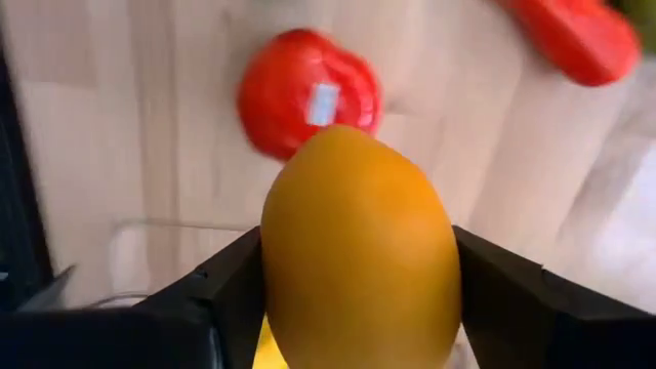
1. Tell me the end-effector-frame translation to the red tomato. Use cm.
Left: 2.0 centimeters, up: 4.1 centimeters, forward: 7.1 centimeters.
2. From the wrist camera view, how far is the orange-yellow fruit from the fingertips, in cm?
Approximately 3.5 centimeters.
